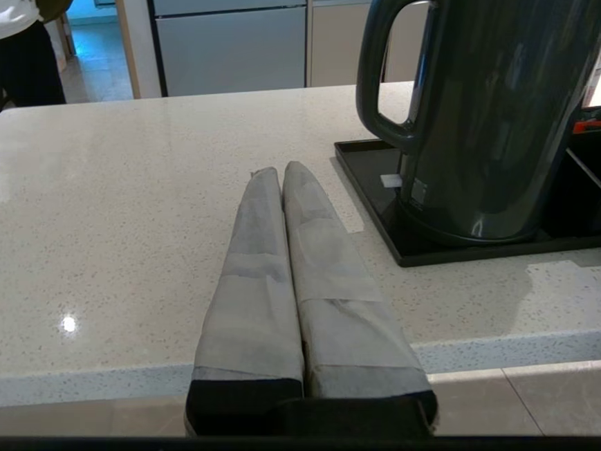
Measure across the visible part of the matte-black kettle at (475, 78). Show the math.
Physical size ≈ 18.7 cm
Opposite edges: (363, 37), (576, 116)
Size in the image = sqrt((576 - 363)^2 + (116 - 37)^2) = 227 px
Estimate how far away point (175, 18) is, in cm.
194.8
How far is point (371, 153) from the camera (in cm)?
62.0
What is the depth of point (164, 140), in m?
0.693
